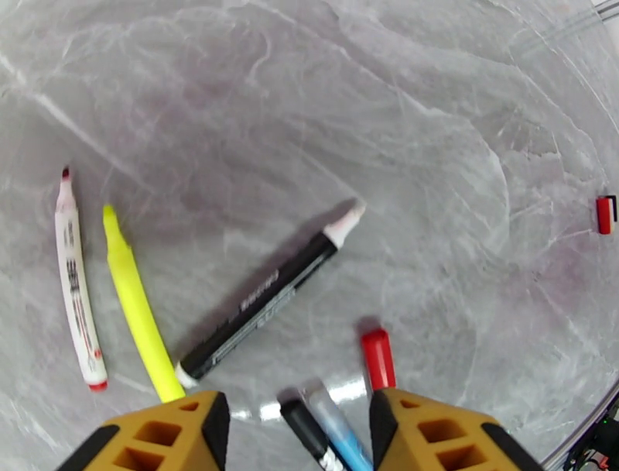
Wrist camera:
How about the black marker seen at [280, 287], does it exceed 0.03 metres across?
no
Find the depth of the black marker seen at [280, 287]. I need it in m.
0.165
From the camera's point of view, is the yellow highlighter or the blue pen seen at [321, 404] farther away?
blue pen
please estimate depth for the plain white pen seen at [67, 218]
I need it in m.
0.140
